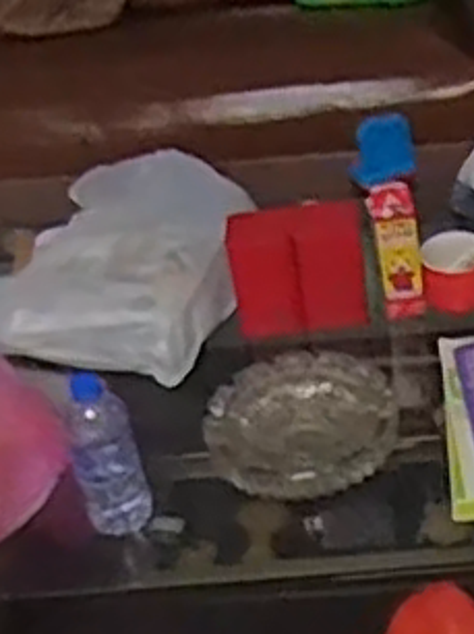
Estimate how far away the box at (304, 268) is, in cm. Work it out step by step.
Edges: (231, 276), (363, 258)
Real size ≈ 17.4 cm
Size in the image = √((363 − 231)² + (276 − 258)²) = 133 px
Focal length ≈ 1200 px
Distance from the camera = focal length × real size ÷ size in the image = 1200 × 17.4 ÷ 133 = 157.0 cm
